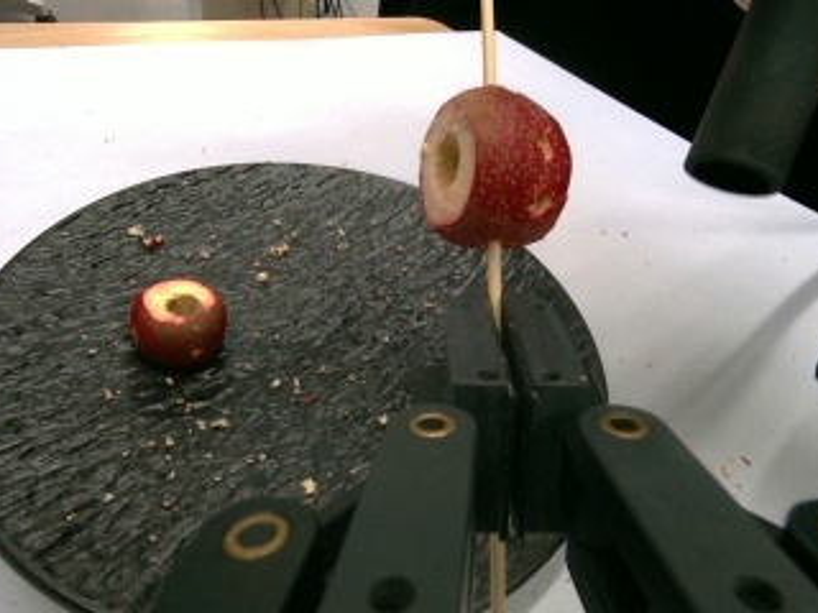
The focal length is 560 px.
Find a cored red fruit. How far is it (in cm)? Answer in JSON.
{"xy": [180, 310], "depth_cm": 18.3}
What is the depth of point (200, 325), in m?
0.18
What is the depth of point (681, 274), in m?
0.31
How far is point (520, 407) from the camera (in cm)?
8.0
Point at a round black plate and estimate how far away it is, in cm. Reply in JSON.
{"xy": [108, 448], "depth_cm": 15.3}
